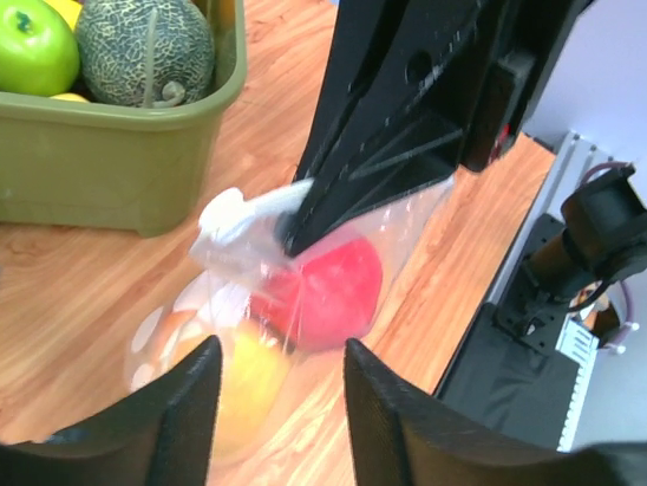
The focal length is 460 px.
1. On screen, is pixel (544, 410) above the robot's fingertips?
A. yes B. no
B. no
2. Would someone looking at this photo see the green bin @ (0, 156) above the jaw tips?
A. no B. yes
B. yes
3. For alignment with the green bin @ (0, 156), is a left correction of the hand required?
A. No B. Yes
B. Yes
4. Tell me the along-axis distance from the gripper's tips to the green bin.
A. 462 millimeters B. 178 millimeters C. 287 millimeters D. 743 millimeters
B. 178 millimeters
